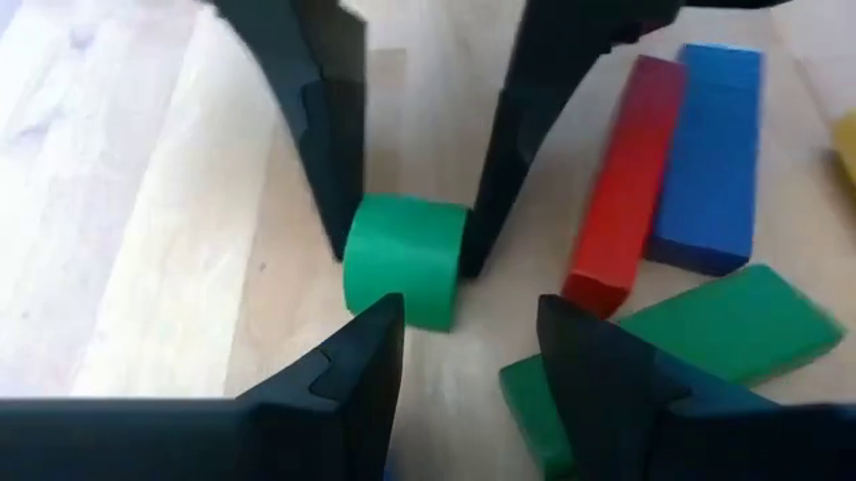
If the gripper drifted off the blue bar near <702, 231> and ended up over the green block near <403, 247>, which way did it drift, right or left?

left

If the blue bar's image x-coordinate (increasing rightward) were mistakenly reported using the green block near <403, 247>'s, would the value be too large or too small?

too small

